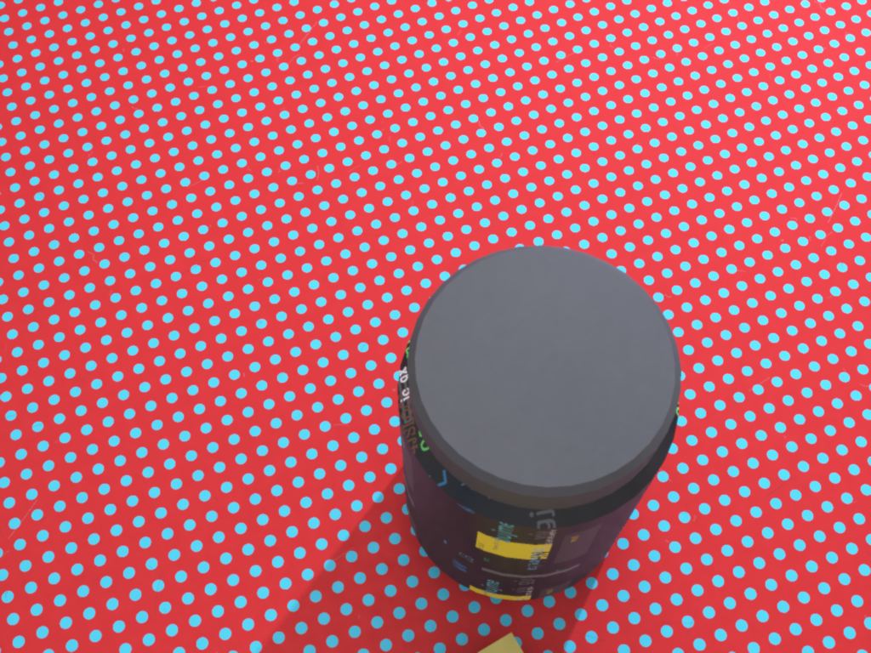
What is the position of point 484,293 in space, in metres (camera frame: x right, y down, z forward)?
(0.013, -0.009, 0.286)

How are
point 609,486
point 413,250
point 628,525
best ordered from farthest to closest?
point 413,250 > point 628,525 > point 609,486

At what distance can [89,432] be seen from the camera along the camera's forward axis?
0.396 meters

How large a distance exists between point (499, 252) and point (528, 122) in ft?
0.582

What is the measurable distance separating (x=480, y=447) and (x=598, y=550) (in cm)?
8.2

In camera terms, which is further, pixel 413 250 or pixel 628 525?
pixel 413 250

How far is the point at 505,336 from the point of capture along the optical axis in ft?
0.919

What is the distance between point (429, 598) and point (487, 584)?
0.098ft

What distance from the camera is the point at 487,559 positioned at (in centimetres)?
31.9

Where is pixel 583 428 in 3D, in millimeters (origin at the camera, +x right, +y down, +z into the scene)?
(37, 26, 269)

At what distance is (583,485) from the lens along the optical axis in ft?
0.865

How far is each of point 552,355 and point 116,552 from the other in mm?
187

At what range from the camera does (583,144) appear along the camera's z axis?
45.1 cm

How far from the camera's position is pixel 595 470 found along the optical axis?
265mm

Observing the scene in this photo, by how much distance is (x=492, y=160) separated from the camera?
44.7cm

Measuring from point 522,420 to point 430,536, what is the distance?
8.6 centimetres

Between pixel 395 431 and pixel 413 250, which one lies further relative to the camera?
pixel 413 250

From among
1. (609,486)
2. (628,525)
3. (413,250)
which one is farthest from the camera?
(413,250)

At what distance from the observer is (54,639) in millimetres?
364

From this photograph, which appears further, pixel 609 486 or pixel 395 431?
pixel 395 431

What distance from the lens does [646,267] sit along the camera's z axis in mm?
426

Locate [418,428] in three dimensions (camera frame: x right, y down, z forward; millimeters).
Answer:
(-4, 27, 282)

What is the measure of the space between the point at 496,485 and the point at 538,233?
0.186m
